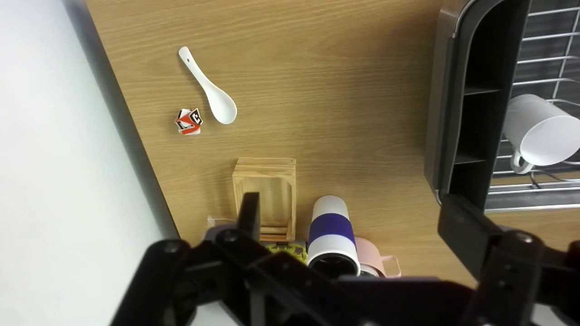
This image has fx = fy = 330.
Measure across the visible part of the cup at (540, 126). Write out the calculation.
Real size ≈ 10.5 cm
Opposite edges: (532, 94), (551, 165)
Apparent size = sqrt((551 - 532)^2 + (165 - 94)^2) = 73 px
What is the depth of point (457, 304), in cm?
8.6
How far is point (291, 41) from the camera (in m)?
0.515
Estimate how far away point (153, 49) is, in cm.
53.3
